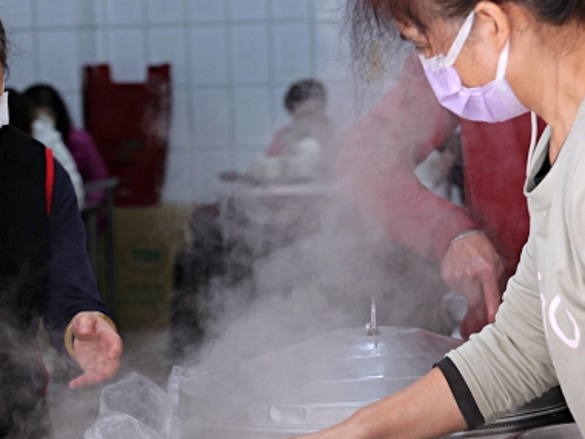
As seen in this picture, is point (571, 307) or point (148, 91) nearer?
point (571, 307)

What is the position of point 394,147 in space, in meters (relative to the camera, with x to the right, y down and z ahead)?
(0.20, -0.14, 2.84)

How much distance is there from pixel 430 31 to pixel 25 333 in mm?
1221

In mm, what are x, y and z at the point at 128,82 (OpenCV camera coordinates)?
(-894, -748, 7770)

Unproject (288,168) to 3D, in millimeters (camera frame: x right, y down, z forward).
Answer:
(-17, -218, 6132)

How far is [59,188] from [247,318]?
47 cm

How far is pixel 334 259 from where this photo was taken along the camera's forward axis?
3002 mm

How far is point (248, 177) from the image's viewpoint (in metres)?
6.26

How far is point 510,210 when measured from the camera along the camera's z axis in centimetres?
275

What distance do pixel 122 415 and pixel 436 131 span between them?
927mm

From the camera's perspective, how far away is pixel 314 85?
6671mm

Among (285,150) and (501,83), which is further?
(285,150)

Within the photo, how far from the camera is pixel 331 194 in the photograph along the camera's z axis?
3.05 meters

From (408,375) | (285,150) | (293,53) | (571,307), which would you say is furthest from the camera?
(293,53)

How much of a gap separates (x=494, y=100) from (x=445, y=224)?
90 cm

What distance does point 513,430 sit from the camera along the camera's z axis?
90.4 inches

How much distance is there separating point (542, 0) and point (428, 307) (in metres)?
1.49

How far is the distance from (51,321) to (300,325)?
50 centimetres

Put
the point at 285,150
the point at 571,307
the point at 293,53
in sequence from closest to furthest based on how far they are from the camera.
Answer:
the point at 571,307 < the point at 285,150 < the point at 293,53

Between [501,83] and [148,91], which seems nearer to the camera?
[501,83]

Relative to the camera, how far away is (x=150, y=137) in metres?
7.67

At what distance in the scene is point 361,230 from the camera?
2.99m

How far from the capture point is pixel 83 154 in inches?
273
